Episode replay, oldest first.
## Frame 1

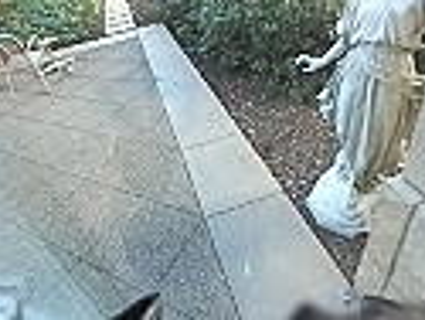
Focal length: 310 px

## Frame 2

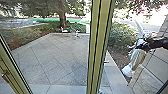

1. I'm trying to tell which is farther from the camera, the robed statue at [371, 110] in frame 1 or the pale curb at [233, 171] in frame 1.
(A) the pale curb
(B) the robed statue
A
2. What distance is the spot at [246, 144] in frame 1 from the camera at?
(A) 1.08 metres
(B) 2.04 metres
B
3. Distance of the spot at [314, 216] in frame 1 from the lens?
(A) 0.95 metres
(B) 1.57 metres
B
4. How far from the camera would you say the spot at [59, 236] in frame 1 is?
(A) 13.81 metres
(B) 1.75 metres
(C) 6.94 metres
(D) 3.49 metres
B
